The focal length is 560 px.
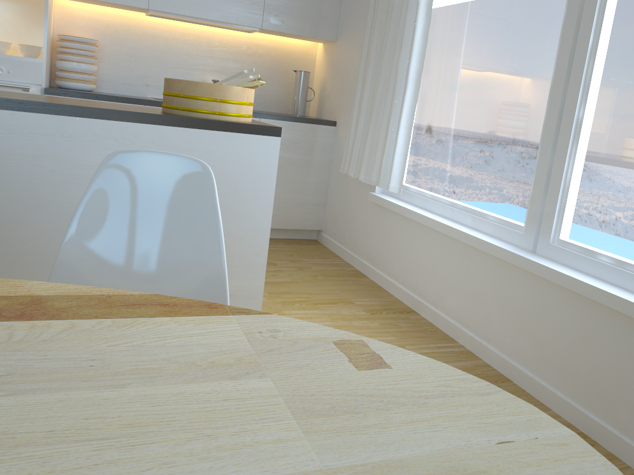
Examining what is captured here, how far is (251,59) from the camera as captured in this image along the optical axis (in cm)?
444

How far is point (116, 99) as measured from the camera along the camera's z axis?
362 centimetres

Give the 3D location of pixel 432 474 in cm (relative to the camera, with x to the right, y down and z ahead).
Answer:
(11, 22, 55)

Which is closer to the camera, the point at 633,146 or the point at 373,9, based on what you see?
the point at 633,146

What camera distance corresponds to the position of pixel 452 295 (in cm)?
287

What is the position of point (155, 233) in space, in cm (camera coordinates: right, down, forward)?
(-39, -1, 134)

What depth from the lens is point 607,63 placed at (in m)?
2.13

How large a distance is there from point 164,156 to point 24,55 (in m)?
2.93

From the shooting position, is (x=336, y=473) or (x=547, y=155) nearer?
(x=336, y=473)

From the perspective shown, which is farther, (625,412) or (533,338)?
(533,338)

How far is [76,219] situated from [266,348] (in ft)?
2.45

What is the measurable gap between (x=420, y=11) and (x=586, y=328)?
74.6 inches

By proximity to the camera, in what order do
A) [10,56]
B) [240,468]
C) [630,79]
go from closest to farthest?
[240,468] → [630,79] → [10,56]

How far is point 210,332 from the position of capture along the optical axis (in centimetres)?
80

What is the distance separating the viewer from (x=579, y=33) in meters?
2.21

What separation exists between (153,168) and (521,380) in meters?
1.81

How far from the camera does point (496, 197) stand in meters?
2.71

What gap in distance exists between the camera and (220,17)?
390cm

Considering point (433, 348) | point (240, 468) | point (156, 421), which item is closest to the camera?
point (240, 468)

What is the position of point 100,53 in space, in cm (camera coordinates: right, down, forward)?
(-158, -134, 404)

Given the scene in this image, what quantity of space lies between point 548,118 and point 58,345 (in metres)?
2.20

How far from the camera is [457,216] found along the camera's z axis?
2936 millimetres

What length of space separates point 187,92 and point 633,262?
178 centimetres
